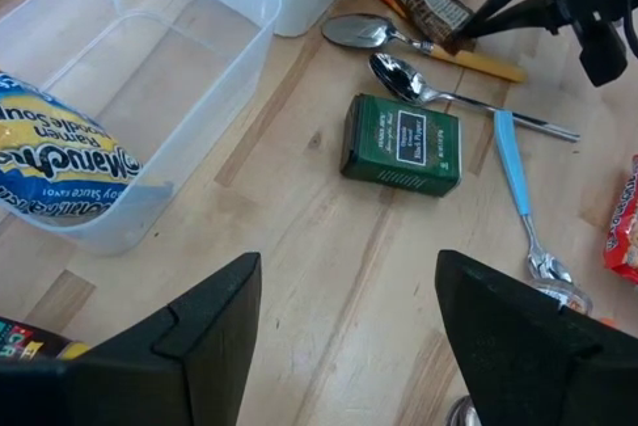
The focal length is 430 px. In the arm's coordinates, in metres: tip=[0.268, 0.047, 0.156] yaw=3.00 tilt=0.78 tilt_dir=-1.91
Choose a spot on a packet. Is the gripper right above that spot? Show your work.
Packet: pixel (419, 0)
Where the gripper would land: (276, 332)
Gap right in the image ~ 0.120 m
Gap up in the image ~ 0.288 m
Image right, in the arm's axes = (cos(yaw), sin(yaw)) = (cos(3.00), sin(3.00)) = (-0.990, 0.141)
Image up, in the arm's axes = (-sin(yaw), cos(yaw)) = (-0.141, -0.990)
Move = gap right * image right + gap up * image up = 0.120 * (-0.990, 0.141) + 0.288 * (-0.141, -0.990) = (-0.159, -0.268) m
New position = tip + move = (0.268, 0.047) + (-0.159, -0.268) = (0.109, -0.221) m
Length of the move = sqrt((-0.159)**2 + (-0.268)**2) = 0.312 m
Lined up (within 0.02 m)? 0.312 >= 0.02, so no
